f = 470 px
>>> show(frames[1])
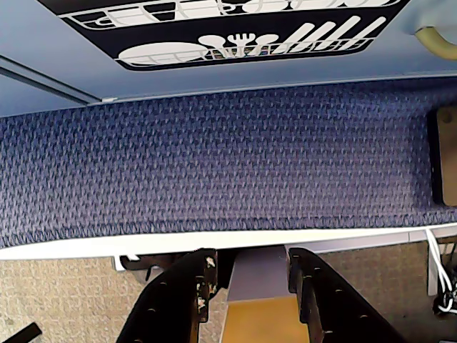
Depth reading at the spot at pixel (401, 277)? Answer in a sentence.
As far as I can tell, the spot at pixel (401, 277) is 112.1 cm from the camera.
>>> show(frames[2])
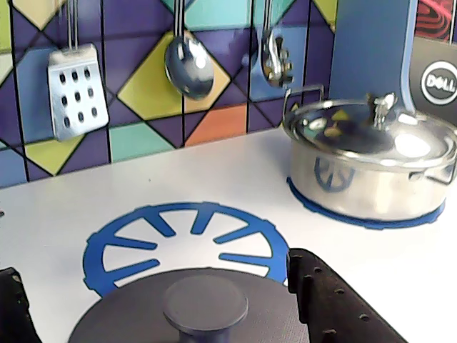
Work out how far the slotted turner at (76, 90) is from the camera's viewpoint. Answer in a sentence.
As far as I can tell, the slotted turner at (76, 90) is 27.0 cm from the camera.
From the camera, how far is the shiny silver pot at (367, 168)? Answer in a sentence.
The shiny silver pot at (367, 168) is at a depth of 24.6 cm.
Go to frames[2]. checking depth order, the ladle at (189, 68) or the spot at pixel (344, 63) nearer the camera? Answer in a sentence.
The ladle at (189, 68) and the spot at pixel (344, 63) differ in depth, and the closer of them is the ladle at (189, 68).
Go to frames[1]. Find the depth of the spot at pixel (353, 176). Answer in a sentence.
The distance from the camera to the spot at pixel (353, 176) is 32.7 cm.
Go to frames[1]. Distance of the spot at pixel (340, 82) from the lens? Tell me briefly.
The spot at pixel (340, 82) sits 32.1 cm from the camera.
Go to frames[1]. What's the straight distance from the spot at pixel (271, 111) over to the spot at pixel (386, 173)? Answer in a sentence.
The direct distance between the spot at pixel (271, 111) and the spot at pixel (386, 173) works out to 9.2 cm.
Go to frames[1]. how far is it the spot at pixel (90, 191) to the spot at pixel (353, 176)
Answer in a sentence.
The spot at pixel (90, 191) and the spot at pixel (353, 176) sit about 18.5 cm from each other.
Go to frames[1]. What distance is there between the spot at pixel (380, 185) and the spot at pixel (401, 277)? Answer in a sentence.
As the crow flies, the spot at pixel (380, 185) to the spot at pixel (401, 277) is 88.0 cm.
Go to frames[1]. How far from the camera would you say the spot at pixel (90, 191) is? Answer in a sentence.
Measured from the camera, the spot at pixel (90, 191) is 32.6 cm away.
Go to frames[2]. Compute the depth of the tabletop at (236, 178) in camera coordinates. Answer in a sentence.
Along the camera's viewing axis, the tabletop at (236, 178) is 30.9 cm out.
